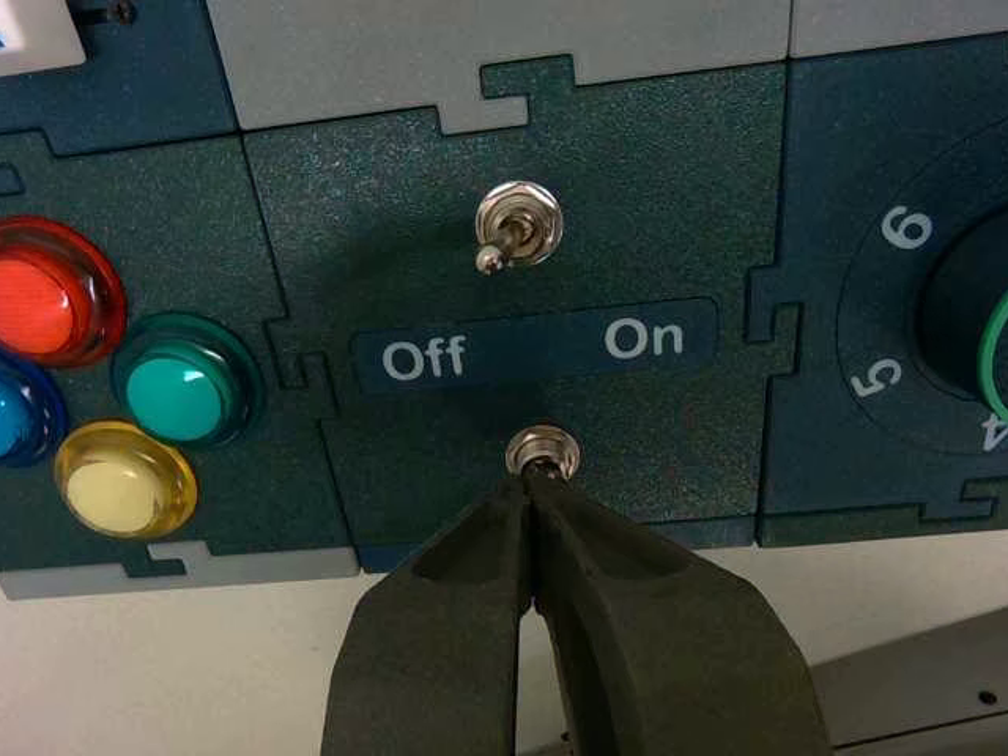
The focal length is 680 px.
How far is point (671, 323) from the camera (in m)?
0.14
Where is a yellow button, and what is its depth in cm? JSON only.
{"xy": [125, 479], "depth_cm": 15.4}
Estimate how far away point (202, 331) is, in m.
0.14
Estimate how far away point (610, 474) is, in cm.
15.7
